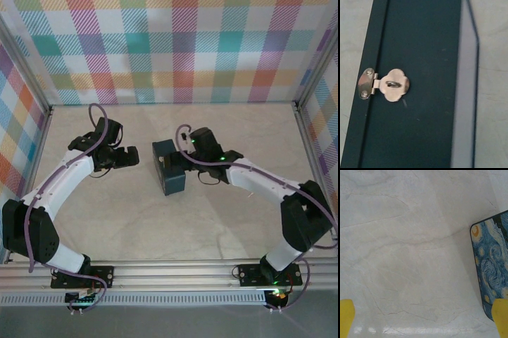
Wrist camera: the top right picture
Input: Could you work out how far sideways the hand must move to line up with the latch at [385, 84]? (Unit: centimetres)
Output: 2.8 left
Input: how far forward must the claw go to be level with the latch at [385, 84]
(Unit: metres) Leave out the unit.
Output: 0.045
